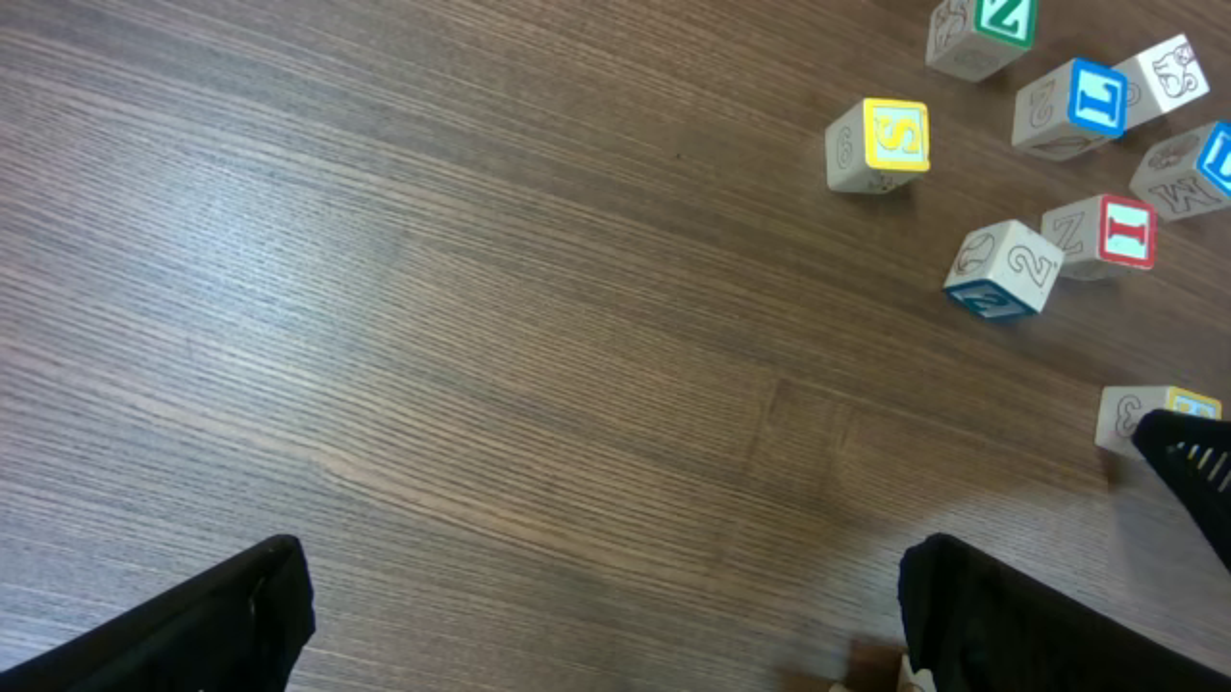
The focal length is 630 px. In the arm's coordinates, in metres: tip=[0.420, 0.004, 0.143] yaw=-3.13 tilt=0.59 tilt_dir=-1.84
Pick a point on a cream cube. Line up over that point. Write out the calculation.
Cream cube: pixel (1006, 266)
Spot straight below the gripper: (543, 473)
Error right in the picture ≈ 0.189 m
Error up in the picture ≈ 0.087 m
Picture right, in the arm's axes = (cos(yaw), sin(yaw)) = (cos(-3.13), sin(-3.13)) = (-1.000, -0.012)
Picture up, in the arm's axes = (-sin(yaw), cos(yaw)) = (0.012, -1.000)
Move = error right * picture right + error up * picture up = 0.189 * (-1.000, -0.012) + 0.087 * (0.012, -1.000) = (-0.188, -0.089) m
New position = tip + move = (0.420, 0.004) + (-0.188, -0.089) = (0.232, -0.085) m
Length of the move = sqrt((-0.188)^2 + (-0.089)^2) = 0.208 m
Lined up before the move (within 0.02 m)? 0.208 >= 0.02, so no
